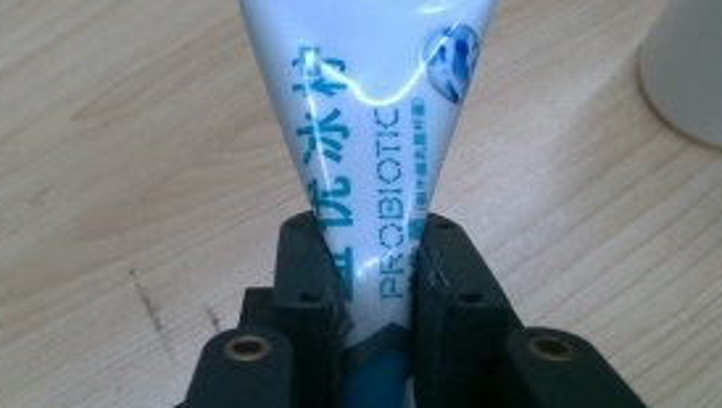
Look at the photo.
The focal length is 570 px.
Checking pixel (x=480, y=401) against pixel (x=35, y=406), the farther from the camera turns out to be pixel (x=35, y=406).
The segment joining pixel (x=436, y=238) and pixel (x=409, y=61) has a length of 29 mm.
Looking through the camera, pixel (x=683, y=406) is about 207 mm away.
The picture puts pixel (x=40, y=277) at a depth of 225 mm.
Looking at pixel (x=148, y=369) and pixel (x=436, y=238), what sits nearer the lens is pixel (x=436, y=238).
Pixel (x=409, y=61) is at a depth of 87 mm.
